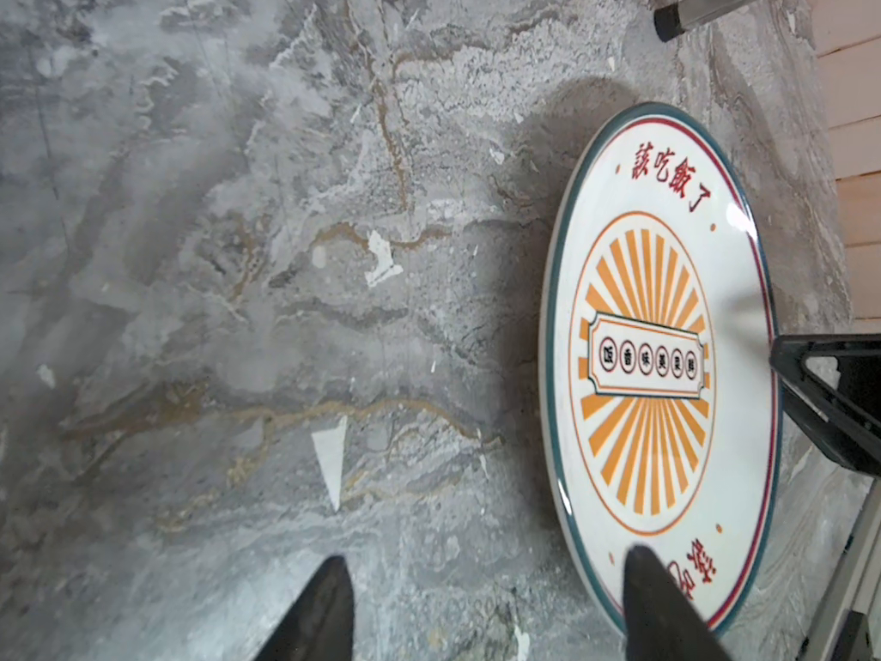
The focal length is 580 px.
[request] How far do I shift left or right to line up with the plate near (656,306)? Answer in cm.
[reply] My estimate is 7.2cm right.
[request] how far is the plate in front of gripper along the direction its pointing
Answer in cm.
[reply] That'd be 15.3cm.
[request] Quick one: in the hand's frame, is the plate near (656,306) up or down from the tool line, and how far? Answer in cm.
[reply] Move 4.8cm down.
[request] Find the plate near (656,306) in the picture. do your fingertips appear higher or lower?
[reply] The fingertips are lower in the picture.
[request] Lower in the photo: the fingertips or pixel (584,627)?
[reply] In the photo, pixel (584,627) appears lower than the fingertips.
